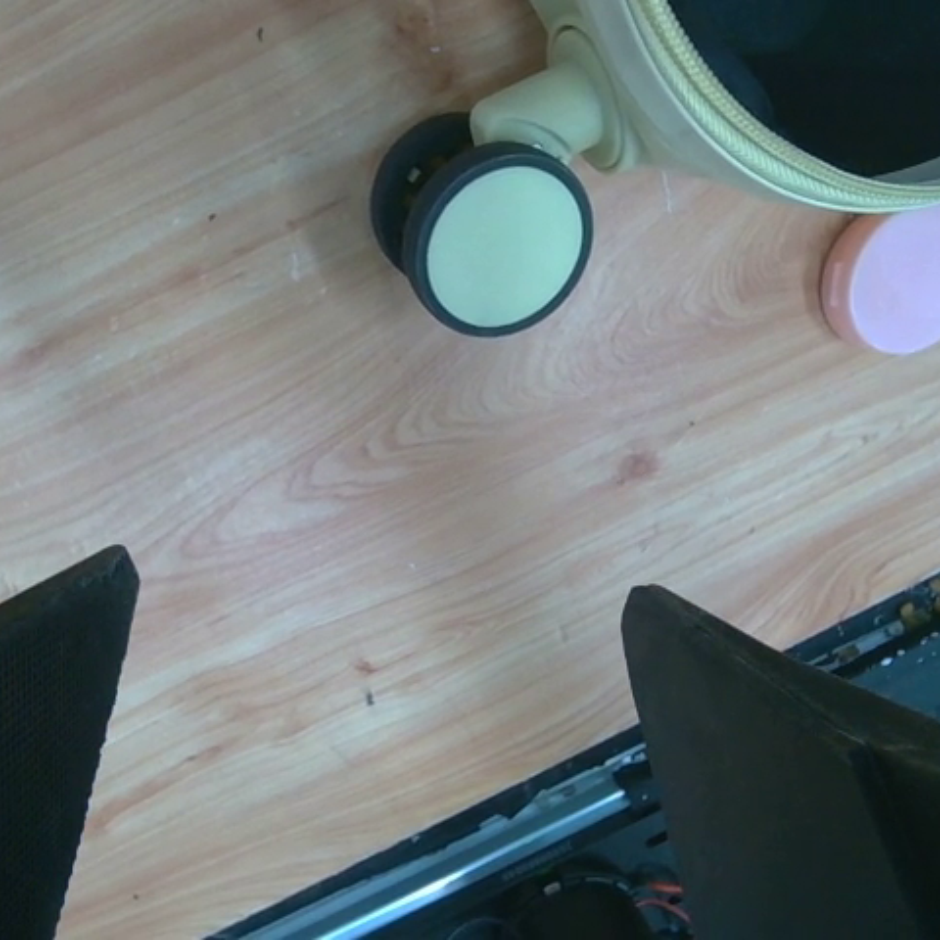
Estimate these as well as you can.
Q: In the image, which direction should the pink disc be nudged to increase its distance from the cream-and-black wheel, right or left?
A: Right
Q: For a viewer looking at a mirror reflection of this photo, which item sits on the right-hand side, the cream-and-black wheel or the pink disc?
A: The cream-and-black wheel
